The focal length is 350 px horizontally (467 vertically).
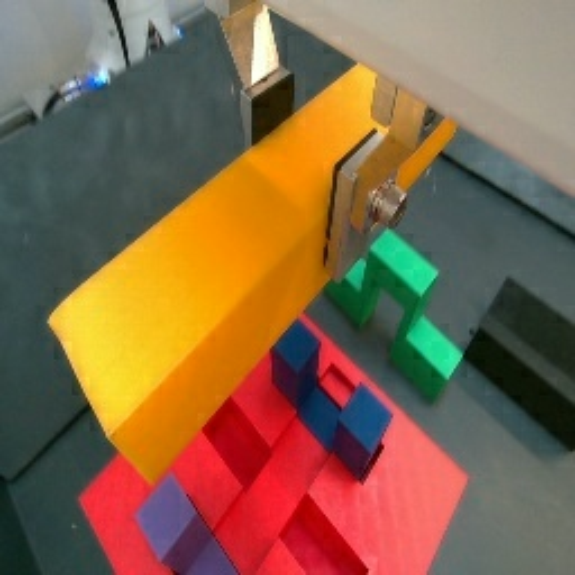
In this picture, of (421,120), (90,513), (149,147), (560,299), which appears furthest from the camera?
(560,299)

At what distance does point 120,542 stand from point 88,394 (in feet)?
0.783

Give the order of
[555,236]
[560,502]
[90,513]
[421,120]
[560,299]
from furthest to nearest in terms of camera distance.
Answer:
[555,236] → [560,299] → [560,502] → [90,513] → [421,120]

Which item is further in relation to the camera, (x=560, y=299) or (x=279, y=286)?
(x=560, y=299)

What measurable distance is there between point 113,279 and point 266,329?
49 millimetres

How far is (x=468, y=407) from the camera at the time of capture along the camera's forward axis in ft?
1.223

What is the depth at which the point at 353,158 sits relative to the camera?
108mm

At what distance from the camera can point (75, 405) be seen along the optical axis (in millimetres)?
368

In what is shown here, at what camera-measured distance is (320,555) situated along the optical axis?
304mm

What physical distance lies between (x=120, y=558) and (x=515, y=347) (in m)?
0.427

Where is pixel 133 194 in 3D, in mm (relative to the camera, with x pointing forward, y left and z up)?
(396, 166, 81)

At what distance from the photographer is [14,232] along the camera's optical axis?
337 mm

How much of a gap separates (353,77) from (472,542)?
32.3cm

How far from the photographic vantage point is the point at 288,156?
0.426 feet

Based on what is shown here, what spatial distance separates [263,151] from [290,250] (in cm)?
3.7

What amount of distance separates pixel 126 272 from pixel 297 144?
0.071 m

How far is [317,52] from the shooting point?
55.3 cm

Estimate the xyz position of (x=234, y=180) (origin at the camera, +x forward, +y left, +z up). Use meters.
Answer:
(0.122, 0.016, 0.028)

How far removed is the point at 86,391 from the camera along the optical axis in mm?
86

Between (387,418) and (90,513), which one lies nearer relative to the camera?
(387,418)

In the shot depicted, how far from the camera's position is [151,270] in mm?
103

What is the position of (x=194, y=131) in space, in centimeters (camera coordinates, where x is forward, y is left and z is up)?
(43.2, 10.7, 14.7)

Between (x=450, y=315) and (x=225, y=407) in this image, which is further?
(x=450, y=315)
